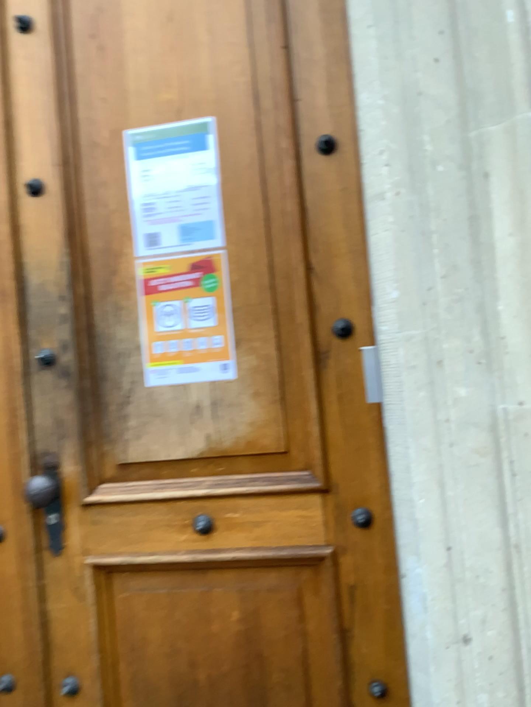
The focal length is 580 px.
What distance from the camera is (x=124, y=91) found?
1.40 metres

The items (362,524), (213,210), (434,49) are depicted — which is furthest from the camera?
(213,210)

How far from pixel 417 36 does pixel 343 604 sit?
3.60 ft

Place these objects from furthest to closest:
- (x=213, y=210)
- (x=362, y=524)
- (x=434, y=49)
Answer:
(x=213, y=210)
(x=362, y=524)
(x=434, y=49)

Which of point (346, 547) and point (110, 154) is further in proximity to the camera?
point (110, 154)

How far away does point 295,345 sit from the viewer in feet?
4.29

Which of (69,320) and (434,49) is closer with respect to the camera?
(434,49)

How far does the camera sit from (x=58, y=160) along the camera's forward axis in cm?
142

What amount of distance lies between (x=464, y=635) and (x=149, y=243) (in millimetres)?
1011

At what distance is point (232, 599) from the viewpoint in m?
1.31

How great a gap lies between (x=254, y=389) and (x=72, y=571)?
2.01 feet

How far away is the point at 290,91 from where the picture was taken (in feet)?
4.31

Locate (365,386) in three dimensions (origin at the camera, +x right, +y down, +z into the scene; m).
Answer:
(0.17, 0.07, 1.01)

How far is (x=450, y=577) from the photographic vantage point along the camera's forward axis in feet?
2.79

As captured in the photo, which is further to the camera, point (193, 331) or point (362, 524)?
point (193, 331)

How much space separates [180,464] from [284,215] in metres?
0.62

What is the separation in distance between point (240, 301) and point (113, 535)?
2.03 feet

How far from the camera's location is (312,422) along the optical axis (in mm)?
1297

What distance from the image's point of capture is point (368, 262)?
3.02 feet

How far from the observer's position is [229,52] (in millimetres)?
1349

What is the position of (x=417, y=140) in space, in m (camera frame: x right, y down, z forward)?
(0.23, -0.31, 0.88)

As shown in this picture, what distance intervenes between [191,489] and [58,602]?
0.43 m

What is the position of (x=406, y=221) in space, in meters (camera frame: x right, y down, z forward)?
(0.21, -0.19, 0.88)
